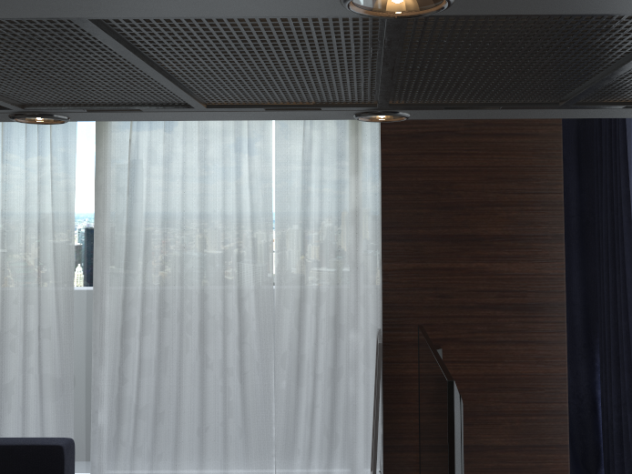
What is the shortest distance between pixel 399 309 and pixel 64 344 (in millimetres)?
2739

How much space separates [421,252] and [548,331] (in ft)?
2.11

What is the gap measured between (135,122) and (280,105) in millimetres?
4714

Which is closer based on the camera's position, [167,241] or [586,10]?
[586,10]

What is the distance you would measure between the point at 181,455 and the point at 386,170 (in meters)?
2.68

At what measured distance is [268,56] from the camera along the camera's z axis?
0.51 meters

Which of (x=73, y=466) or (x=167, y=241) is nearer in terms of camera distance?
(x=73, y=466)

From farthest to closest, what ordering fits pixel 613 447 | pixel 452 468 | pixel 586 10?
pixel 613 447 > pixel 452 468 > pixel 586 10

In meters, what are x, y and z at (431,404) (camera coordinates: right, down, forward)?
(0.39, 0.56, 2.74)

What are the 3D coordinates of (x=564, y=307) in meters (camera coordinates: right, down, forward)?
(1.07, 0.30, 3.44)

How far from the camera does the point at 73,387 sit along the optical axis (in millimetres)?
5345

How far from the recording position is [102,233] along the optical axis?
208 inches

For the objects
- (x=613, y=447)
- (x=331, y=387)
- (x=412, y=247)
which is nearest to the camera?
(x=412, y=247)

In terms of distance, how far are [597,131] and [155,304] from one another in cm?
301

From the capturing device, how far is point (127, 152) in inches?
208

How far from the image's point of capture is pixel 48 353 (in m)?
5.36

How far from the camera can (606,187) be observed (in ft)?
15.6

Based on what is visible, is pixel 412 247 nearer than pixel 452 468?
No

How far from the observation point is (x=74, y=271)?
533 centimetres

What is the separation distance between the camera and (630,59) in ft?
1.64

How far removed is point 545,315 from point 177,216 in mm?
2666

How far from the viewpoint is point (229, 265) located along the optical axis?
17.2 ft

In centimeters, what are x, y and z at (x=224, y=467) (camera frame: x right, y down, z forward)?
(-57, 144, 522)
